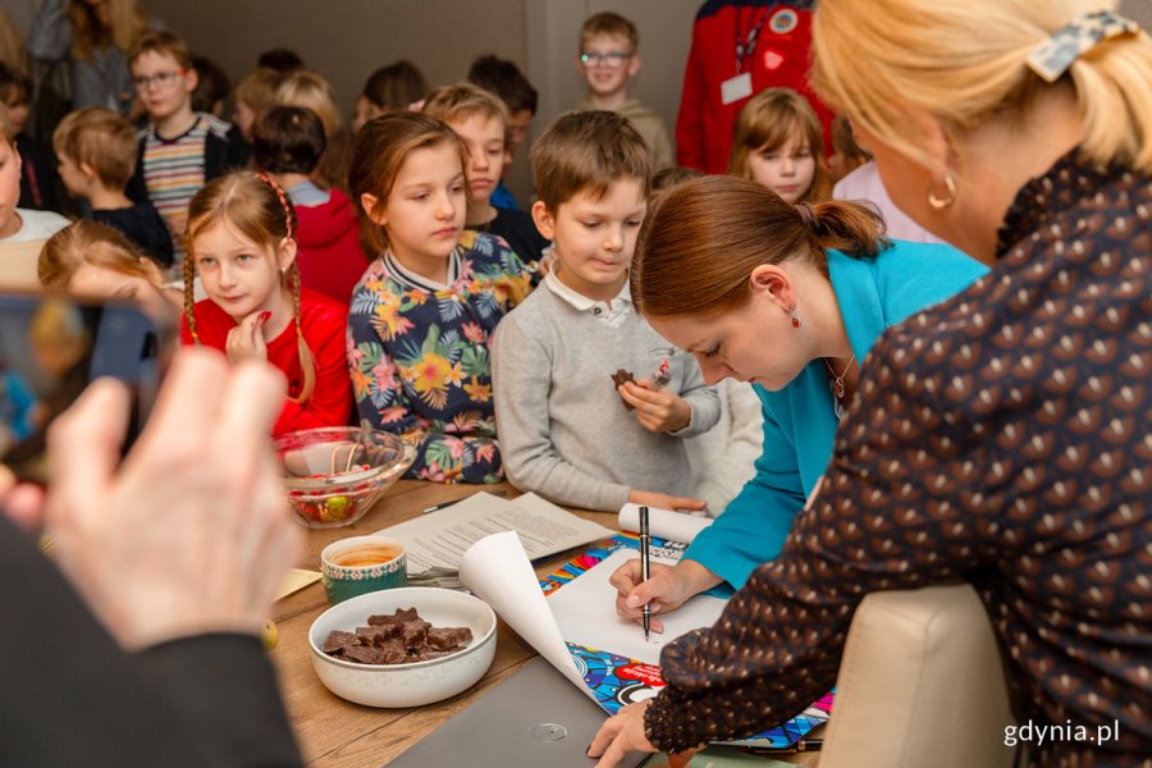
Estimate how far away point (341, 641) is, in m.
1.292
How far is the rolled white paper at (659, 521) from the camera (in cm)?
171.9
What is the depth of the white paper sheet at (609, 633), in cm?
144.9
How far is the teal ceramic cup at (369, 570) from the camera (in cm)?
147.8
